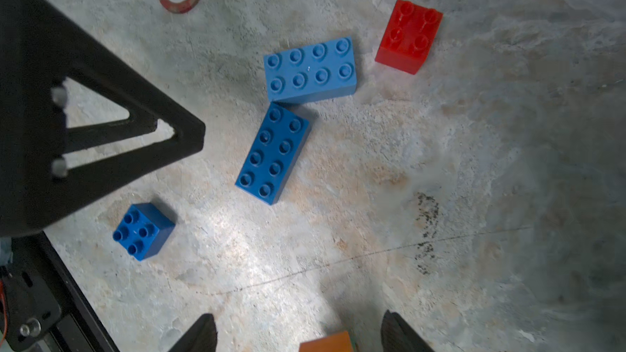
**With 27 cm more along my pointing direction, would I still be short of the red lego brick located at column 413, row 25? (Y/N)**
N.

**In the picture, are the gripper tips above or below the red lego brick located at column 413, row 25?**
Below.

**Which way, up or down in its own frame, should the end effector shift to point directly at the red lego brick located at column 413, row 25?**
Up.

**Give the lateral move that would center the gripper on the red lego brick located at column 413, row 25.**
7.9 cm to the right.

